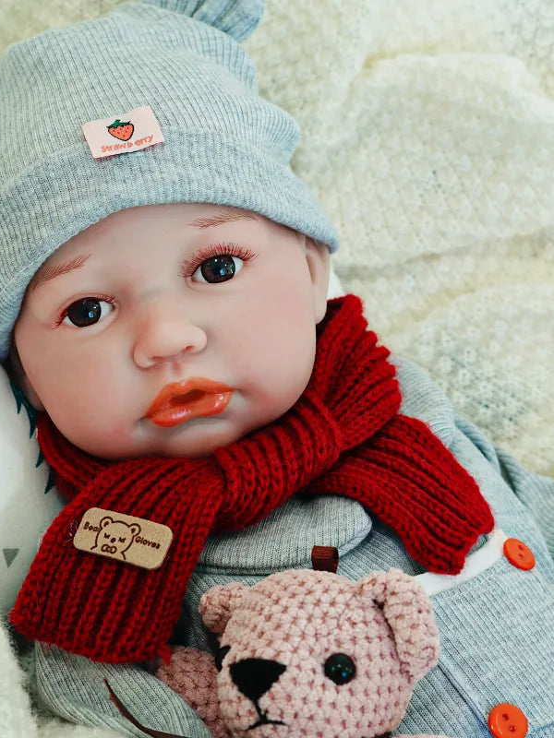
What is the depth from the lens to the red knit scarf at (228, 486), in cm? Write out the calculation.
Edge pixels: (9, 622), (447, 449)
Real size parallel to the image plane ≈ 16.3 cm
Size in pixels = sqrt((447 - 9)^2 + (622 - 449)^2) = 471 px
Focal length ≈ 1590 px
Depth = focal length * real size / size in pixels = 1590 * 16.3 / 471 = 55.0 cm
